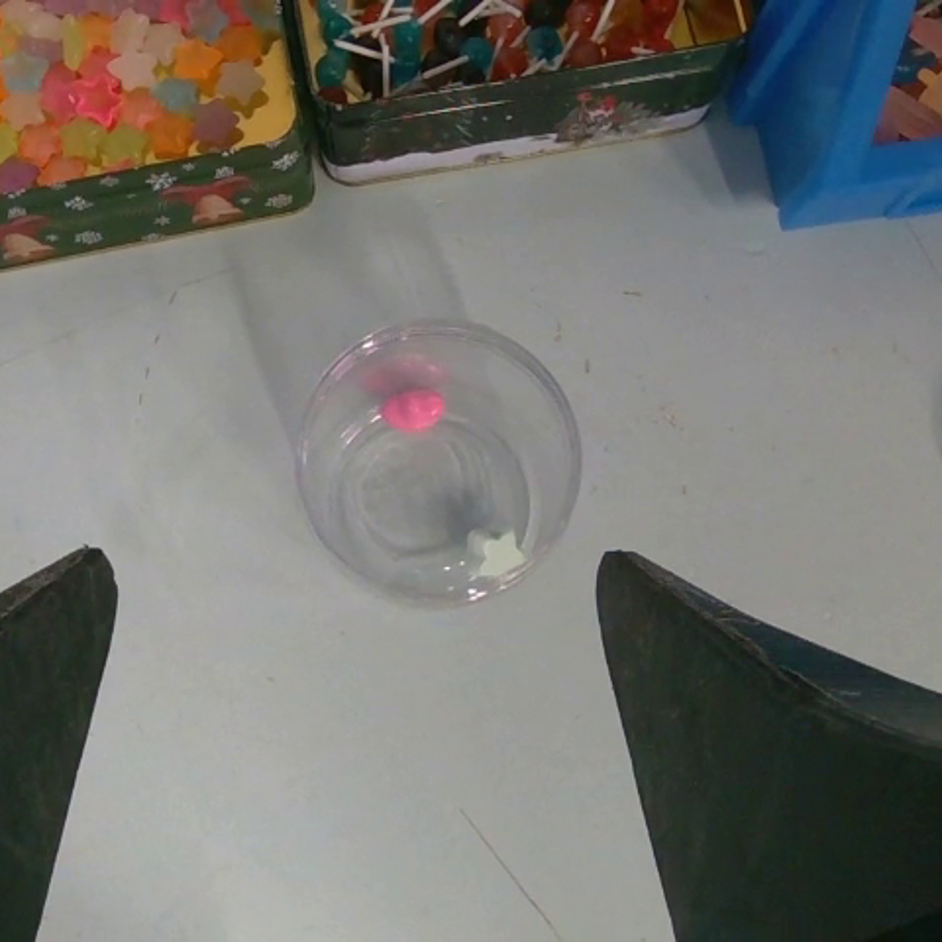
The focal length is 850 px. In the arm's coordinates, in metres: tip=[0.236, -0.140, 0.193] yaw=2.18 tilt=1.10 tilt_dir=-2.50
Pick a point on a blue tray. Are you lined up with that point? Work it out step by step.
Blue tray: pixel (809, 97)
Spot straight below the gripper: (376, 618)
Gap right in the picture ≈ 0.162 m
Gap up in the picture ≈ 0.186 m
Picture right, in the arm's axes = (cos(yaw), sin(yaw)) = (cos(2.18), sin(2.18)) = (-0.572, 0.820)
Picture up, in the arm's axes = (-sin(yaw), cos(yaw)) = (-0.820, -0.572)
Move = gap right × picture right + gap up × picture up = 0.162 × (-0.572, 0.820) + 0.186 × (-0.820, -0.572) = (-0.245, 0.026) m
Goal = tip + move = (0.236, -0.140) + (-0.245, 0.026) = (-0.009, -0.114) m
Length of the move = √((-0.245)² + 0.026²) = 0.246 m
Lined up (within 0.02 m)? 0.246 ≥ 0.02, so no
